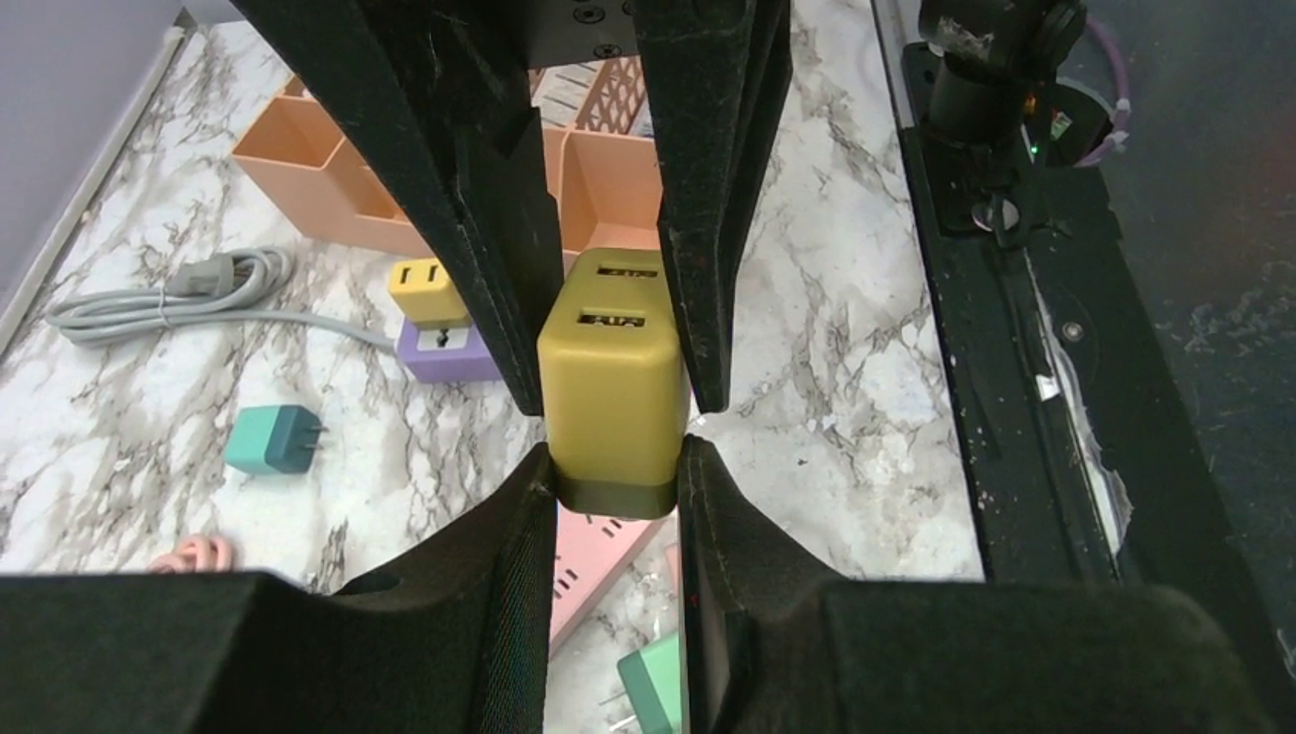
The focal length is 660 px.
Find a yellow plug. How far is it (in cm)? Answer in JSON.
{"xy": [613, 378], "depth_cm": 11.9}
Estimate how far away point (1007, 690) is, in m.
0.03
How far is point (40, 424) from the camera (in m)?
0.48
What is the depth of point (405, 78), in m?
0.10
